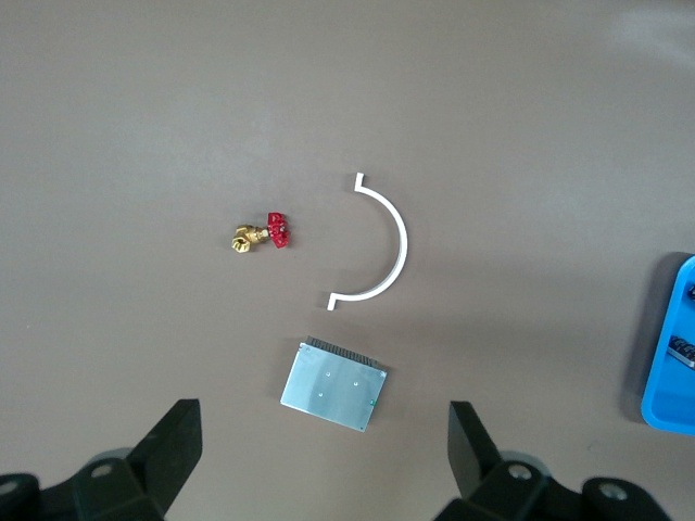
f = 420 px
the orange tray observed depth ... orange tray not visible
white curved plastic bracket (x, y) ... (x=403, y=242)
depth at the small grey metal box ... 60.3 cm
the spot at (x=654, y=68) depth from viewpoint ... 57.2 cm
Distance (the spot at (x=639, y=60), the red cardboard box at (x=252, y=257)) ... no red cardboard box in this image
